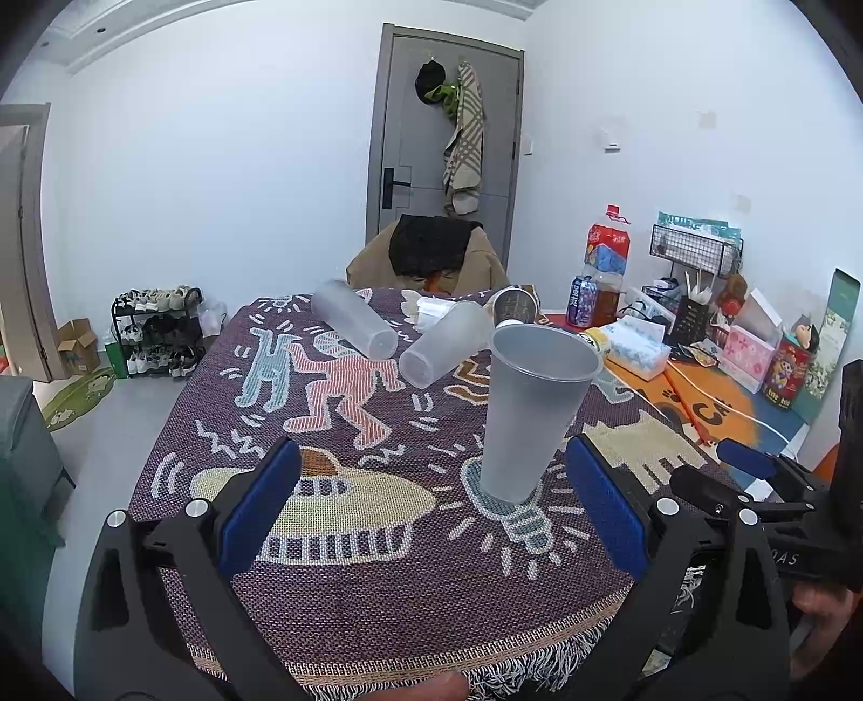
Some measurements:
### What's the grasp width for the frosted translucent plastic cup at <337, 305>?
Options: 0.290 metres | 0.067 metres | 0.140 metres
0.067 metres

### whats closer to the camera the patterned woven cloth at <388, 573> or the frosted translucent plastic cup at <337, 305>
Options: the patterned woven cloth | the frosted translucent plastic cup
the patterned woven cloth

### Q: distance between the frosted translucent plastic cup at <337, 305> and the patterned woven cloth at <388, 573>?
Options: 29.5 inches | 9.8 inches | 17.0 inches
17.0 inches

